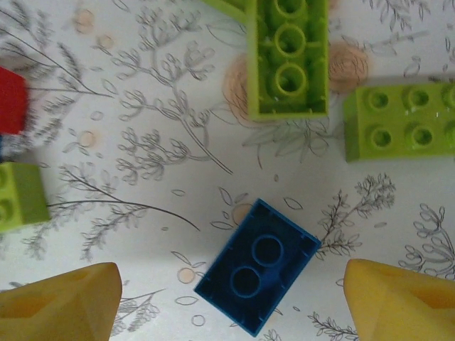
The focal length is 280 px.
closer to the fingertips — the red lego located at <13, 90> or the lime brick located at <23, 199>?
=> lime brick
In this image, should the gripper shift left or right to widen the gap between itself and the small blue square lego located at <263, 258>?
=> left
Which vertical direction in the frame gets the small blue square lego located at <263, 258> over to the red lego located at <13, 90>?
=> up
